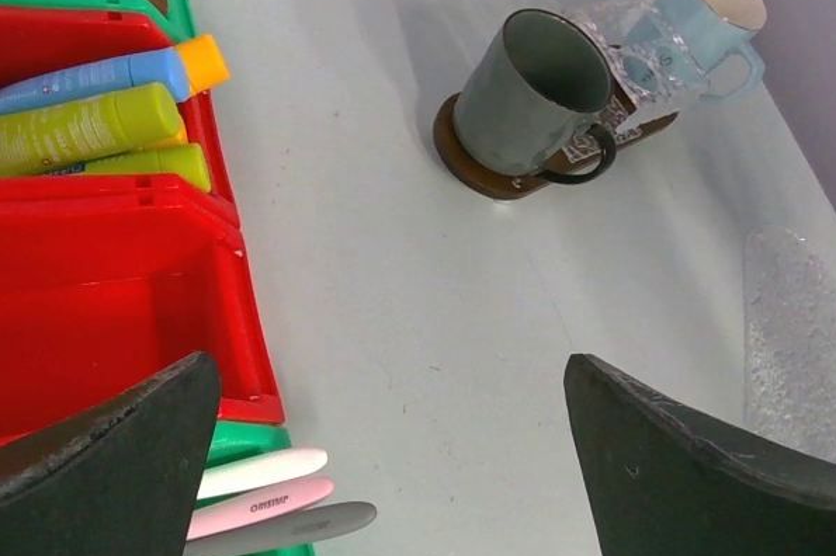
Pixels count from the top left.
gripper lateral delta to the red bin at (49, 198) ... 16 centimetres to the left
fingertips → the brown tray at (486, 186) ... 33 centimetres
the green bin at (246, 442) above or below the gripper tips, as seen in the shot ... below
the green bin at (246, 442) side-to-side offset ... 7 centimetres to the left
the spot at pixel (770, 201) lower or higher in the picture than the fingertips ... higher
